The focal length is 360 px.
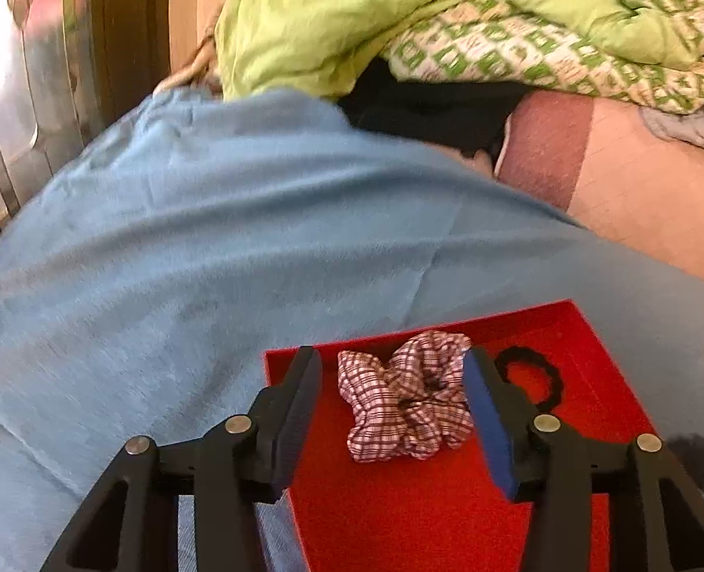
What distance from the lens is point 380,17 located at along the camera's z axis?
0.367 metres

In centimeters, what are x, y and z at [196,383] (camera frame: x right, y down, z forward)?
(-10.1, 6.3, 20.9)

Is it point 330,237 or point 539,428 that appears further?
point 330,237

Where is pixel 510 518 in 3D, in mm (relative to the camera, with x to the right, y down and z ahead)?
(89, 141, 164)

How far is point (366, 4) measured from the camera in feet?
1.142

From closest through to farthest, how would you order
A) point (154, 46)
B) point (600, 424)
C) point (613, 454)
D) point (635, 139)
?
point (613, 454) < point (600, 424) < point (635, 139) < point (154, 46)

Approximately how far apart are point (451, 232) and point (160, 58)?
2.972ft

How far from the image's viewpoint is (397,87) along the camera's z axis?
0.440 meters

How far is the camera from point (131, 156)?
375 millimetres

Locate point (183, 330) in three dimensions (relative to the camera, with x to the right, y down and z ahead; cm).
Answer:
(-11.8, 3.2, 22.9)

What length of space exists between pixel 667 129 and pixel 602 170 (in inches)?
5.09

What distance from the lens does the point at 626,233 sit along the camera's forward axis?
394 mm

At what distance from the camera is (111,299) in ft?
0.761

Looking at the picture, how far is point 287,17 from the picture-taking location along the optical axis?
0.373m

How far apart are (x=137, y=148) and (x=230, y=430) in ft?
1.521

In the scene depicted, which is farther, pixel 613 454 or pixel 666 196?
pixel 666 196

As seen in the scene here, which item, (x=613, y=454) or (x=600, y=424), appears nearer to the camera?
(x=613, y=454)

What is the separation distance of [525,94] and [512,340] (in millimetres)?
357

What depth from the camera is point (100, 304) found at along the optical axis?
0.745ft

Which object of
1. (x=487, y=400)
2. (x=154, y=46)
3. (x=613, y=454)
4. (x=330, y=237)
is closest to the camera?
(x=613, y=454)

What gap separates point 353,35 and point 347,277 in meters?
0.331

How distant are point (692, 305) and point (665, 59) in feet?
1.102

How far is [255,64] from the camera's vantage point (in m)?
0.407
